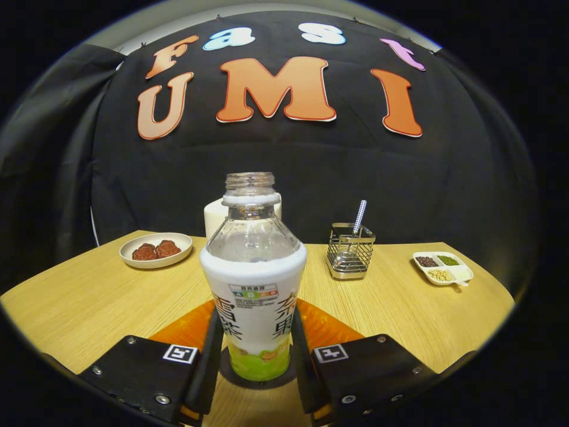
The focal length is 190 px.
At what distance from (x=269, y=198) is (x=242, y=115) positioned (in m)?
0.509

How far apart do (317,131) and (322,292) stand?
1.447 feet

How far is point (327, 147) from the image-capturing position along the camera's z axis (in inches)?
19.09

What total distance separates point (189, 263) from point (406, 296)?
0.414 meters

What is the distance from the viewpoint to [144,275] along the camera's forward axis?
0.281 metres

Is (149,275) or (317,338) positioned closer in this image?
(317,338)

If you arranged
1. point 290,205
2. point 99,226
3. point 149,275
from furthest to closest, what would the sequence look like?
point 99,226 > point 290,205 > point 149,275

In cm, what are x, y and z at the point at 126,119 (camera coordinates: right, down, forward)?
(-64.8, -48.2, 52.3)

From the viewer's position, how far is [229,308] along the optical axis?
0.285 ft

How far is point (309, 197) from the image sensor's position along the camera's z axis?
1.693 ft

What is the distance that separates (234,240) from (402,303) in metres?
0.293

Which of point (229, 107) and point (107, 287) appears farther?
point (229, 107)

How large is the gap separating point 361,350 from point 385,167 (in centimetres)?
53.4

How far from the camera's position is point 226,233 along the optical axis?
0.092 meters

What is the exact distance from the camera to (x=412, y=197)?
1.612 feet

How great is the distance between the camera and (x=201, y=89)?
18.67 inches

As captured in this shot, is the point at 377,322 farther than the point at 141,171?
No

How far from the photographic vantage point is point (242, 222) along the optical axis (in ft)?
0.304

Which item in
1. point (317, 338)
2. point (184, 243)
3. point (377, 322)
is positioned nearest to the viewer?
point (317, 338)

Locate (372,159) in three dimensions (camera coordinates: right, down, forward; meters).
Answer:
(0.247, -0.171, 0.480)

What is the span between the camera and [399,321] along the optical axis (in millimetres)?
194

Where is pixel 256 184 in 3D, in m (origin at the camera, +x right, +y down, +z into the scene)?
(-0.013, -0.016, 0.094)

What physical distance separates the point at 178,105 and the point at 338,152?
551 mm
